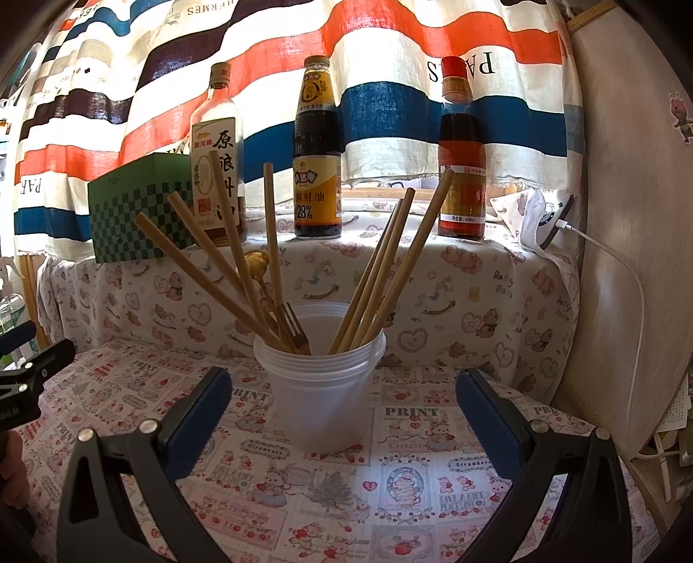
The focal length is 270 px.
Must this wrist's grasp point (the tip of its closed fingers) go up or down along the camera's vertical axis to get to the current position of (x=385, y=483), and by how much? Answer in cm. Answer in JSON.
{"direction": "down", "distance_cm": 10.6}

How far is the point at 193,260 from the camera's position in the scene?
286mm

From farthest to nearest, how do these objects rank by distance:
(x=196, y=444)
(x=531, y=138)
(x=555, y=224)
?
(x=555, y=224), (x=531, y=138), (x=196, y=444)

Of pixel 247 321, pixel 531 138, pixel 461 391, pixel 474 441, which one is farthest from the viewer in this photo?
pixel 531 138

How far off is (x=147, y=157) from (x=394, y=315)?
35.2 cm

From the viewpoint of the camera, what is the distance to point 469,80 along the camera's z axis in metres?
0.232

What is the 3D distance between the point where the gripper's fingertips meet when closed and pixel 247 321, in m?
0.071

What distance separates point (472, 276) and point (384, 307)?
0.152 meters

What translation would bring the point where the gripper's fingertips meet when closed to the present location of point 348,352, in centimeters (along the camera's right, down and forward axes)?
(0.1, 0.0, 2.8)

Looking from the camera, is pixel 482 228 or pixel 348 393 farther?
pixel 482 228

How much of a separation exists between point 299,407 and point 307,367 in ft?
0.133

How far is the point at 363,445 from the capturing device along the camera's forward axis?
7.83 inches

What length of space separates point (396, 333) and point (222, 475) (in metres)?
0.231

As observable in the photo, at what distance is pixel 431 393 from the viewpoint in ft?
0.860

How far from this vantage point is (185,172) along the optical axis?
11.23 inches

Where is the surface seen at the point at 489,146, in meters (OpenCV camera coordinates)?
(0.177, -0.178, 0.253)

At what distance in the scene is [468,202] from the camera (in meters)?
0.277

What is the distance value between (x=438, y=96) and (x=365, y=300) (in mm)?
300

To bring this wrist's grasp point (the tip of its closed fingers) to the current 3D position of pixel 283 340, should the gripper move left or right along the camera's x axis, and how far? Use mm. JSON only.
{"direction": "left", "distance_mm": 47}

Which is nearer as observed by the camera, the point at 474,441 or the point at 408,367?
the point at 474,441

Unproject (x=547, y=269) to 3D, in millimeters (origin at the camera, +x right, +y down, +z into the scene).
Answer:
(239, -27, 246)

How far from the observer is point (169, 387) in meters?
0.252

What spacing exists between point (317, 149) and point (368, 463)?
317 millimetres

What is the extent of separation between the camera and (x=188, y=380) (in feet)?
0.889

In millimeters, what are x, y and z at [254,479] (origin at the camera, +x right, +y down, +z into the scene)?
(-70, 144, 159)

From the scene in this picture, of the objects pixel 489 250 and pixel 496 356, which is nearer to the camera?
pixel 489 250

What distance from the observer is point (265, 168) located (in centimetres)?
19.5
